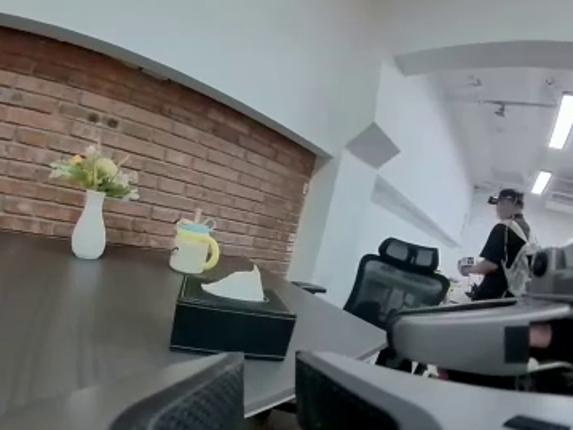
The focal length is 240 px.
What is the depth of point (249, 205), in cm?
119.2
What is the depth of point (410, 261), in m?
1.290
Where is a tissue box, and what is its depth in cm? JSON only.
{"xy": [211, 323], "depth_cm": 37.0}
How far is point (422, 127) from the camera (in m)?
2.093
